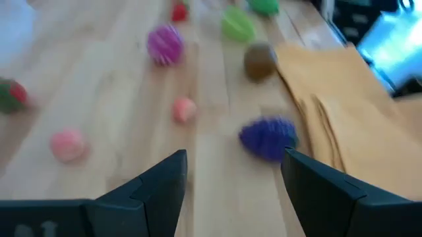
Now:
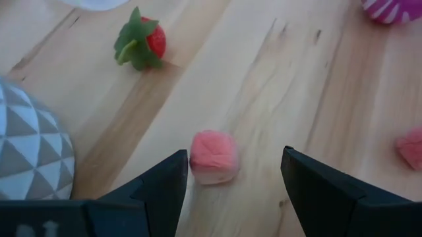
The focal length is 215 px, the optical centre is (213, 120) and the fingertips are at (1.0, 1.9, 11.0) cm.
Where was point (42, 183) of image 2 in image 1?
out of view
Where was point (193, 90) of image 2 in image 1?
[52, 118]
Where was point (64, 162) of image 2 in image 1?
out of view
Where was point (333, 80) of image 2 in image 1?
[142, 94]
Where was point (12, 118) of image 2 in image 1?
out of view
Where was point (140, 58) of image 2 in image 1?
[6, 104]
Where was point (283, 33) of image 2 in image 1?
[110, 76]
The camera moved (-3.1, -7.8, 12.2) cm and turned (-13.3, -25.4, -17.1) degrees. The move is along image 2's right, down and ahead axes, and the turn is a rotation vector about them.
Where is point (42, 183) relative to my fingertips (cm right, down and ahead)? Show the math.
Match in image 1: out of view, so can't triangulate
Depth ≈ 10.3 cm
Right of the camera = (x - centre x) * depth / focal length = (42 - 213) * 10.3 / 215 = -8.2 cm
Down from the camera = (y - centre y) * depth / focal length = (183 - 120) * 10.3 / 215 = 3.0 cm
Offset = (right, down, depth) - fingertips = (-8.2, 3.0, 10.3) - (1.0, 1.9, 11.0) = (-9.2, 1.1, -0.7) cm
Between the fingers? no
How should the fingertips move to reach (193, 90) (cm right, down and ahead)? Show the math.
Match in image 1: (52, 118)
Lens distortion: small
Without the rotation = (52, 118) rotated by (13.3, 25.4, 17.1) degrees = (178, 44)
Disparity in y = 44 - 90 = -46 px
Pixels from centre = 44 - 120 = -76 px
Depth = (focal length * move down - pixels from centre * move ahead) / disparity = (215 * (-7.8) - (-76) * 12.2) / (-46) = (-1677 - (-927.2)) / (-46) = -749.8 / (-46) = 16.3 cm
Right of the camera = (x - centre x) * depth / focal length = (193 - 213) * 16.3 / 215 = -1.5 cm
Down from the camera = (y - centre y) * depth / focal length = (90 - 120) * 16.3 / 215 = -2.3 cm
Offset = (right, down, depth) - fingertips = (-1.5, -2.3, 16.3) - (1.0, 1.9, 11.0) = (-2.5, -4.2, 5.3) cm
Between the fingers? no
